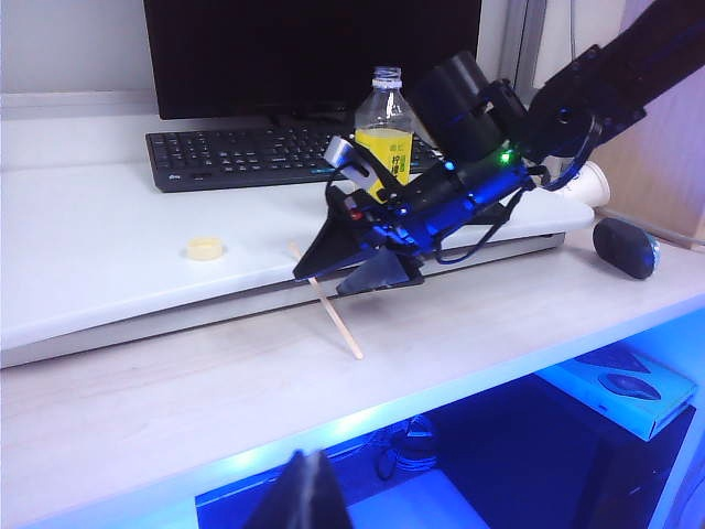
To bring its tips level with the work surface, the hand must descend 5.6 inches.
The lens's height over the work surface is 8.6 inches.
